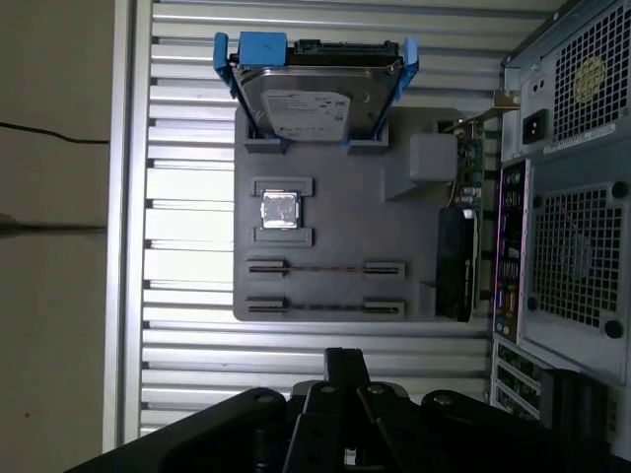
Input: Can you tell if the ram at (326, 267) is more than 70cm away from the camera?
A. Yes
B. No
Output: B
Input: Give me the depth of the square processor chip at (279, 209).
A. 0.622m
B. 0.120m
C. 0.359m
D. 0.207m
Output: C
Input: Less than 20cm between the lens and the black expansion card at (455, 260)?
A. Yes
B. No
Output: B
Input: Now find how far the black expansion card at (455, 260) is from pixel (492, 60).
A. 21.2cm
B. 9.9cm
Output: A
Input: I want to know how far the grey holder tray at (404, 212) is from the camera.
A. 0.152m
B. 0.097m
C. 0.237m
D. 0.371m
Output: D
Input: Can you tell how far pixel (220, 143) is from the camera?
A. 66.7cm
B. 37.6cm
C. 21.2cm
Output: B
